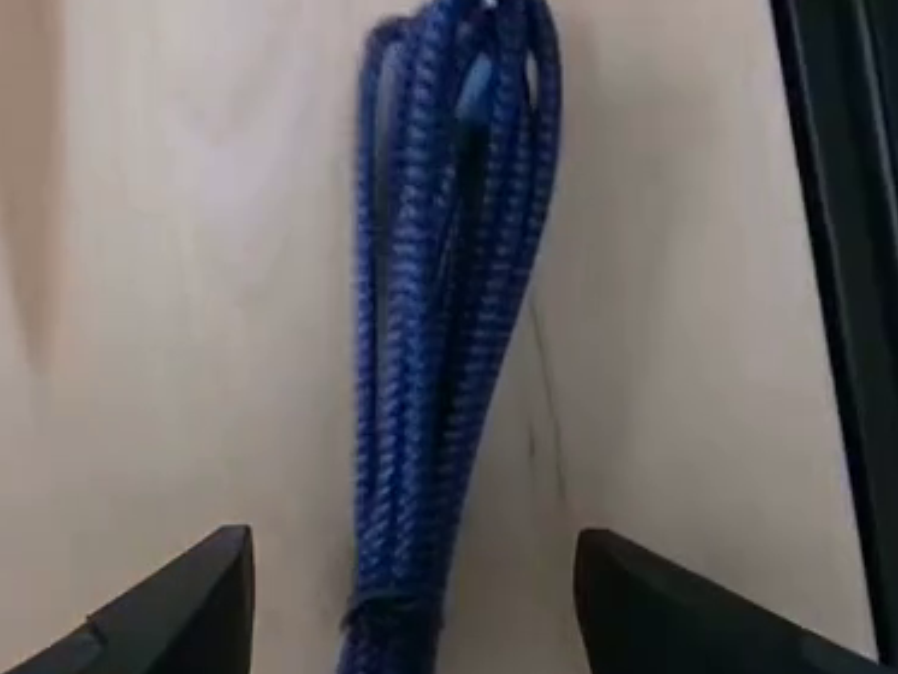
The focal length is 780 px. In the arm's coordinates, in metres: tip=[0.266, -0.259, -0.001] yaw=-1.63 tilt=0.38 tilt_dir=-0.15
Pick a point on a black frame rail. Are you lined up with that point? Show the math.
Black frame rail: pixel (879, 330)
Going straight down, the gripper lands at: (421, 552)
Error right in the picture ≈ 0.074 m
Error up in the picture ≈ 0.035 m
Picture right, in the arm's axes = (cos(yaw), sin(yaw)) = (cos(-1.63), sin(-1.63)) = (-0.059, -0.998)
Picture up, in the arm's axes = (-sin(yaw), cos(yaw)) = (0.998, -0.059)
Move = error right × picture right + error up × picture up = 0.074 × (-0.059, -0.998) + 0.035 × (0.998, -0.059) = (0.031, -0.076) m
Goal = tip + move = (0.266, -0.259) + (0.031, -0.076) = (0.297, -0.335) m
Distance to move = √(0.031² + (-0.076)²) = 0.082 m
Lined up (within 0.02 m)? 0.082 ≥ 0.02, so no
